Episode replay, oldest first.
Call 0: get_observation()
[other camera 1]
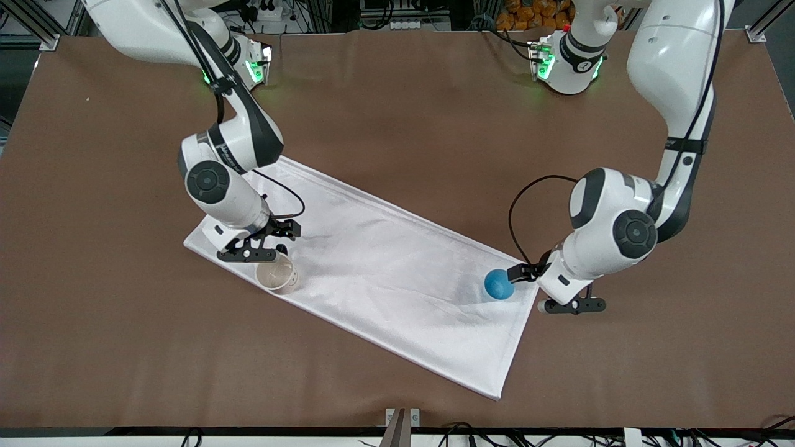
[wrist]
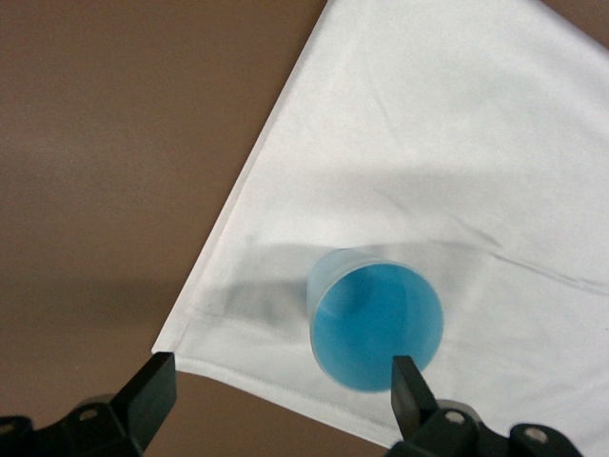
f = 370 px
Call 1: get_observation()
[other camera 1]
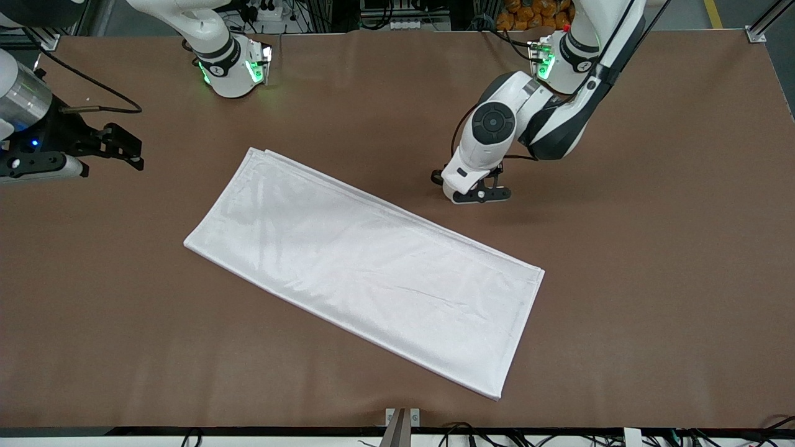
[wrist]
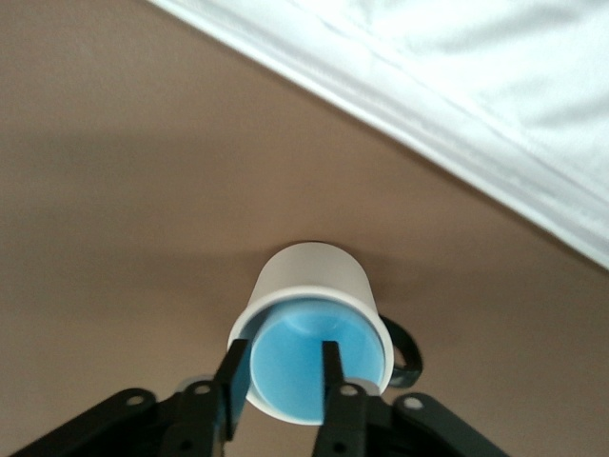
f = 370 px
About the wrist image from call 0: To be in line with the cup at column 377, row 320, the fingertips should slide 60 millimeters right.
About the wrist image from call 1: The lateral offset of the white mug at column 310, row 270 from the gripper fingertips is 12 millimeters right.
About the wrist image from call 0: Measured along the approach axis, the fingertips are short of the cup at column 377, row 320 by 98 millimeters.
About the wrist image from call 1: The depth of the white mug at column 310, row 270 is 221 millimeters.
